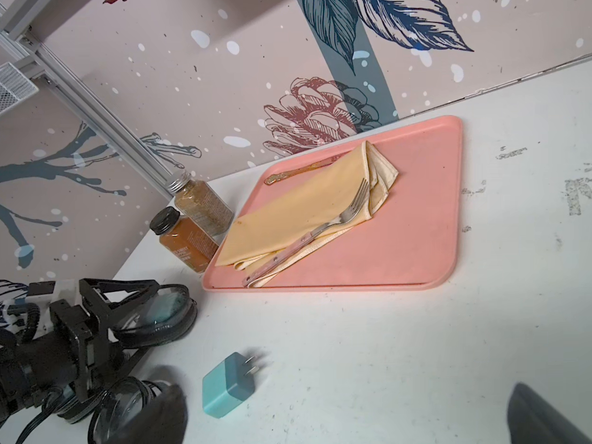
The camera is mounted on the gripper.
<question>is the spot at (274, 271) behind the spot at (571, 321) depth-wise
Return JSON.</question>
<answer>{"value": true}</answer>
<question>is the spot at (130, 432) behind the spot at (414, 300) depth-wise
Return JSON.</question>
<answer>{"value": false}</answer>
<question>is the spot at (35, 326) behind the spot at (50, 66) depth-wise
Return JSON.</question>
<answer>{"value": false}</answer>
